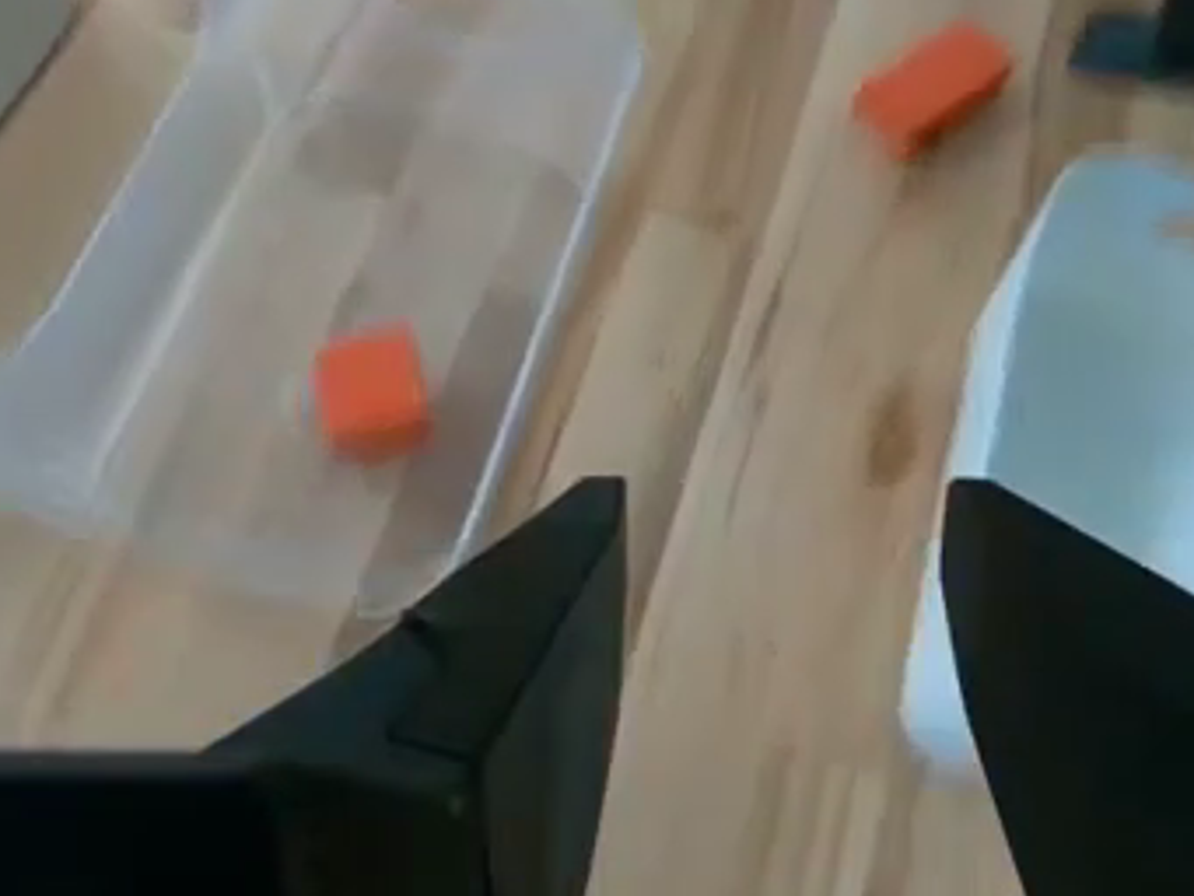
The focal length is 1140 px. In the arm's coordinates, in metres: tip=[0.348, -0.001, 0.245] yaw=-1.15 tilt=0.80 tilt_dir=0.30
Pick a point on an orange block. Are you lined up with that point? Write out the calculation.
Orange block: at (940, 85)
Spot straight below the gripper: (631, 765)
Offset right in the image ≈ 0.113 m
Offset up in the image ≈ 0.250 m
Image right, in the arm's axes = (cos(yaw), sin(yaw)) = (cos(-1.15), sin(-1.15)) = (0.408, -0.913)
Image up, in the arm's axes = (-sin(yaw), cos(yaw)) = (0.913, 0.408)
Move = offset right · image right + offset up · image up = 0.113 · (0.408, -0.913) + 0.250 · (0.913, 0.408) = (0.274, -0.001) m
Goal = tip + move = (0.348, -0.001) + (0.274, -0.001) = (0.622, -0.002) m
Distance to move = √(0.274² + (-0.001)²) = 0.274 m
Lined up (within 0.02 m)? 0.274 ≥ 0.02, so no
